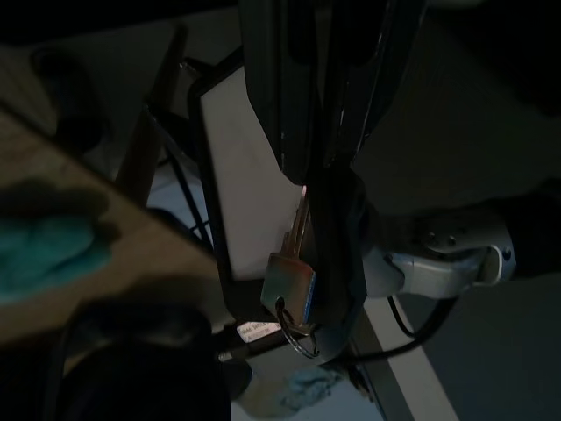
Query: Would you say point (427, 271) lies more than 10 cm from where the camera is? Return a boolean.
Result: true
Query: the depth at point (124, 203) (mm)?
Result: 269 mm
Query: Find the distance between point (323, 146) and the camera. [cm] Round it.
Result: 8 cm
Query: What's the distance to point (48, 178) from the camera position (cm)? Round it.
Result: 23 cm
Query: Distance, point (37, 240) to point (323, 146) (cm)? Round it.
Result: 22 cm
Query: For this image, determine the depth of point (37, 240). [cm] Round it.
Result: 23 cm
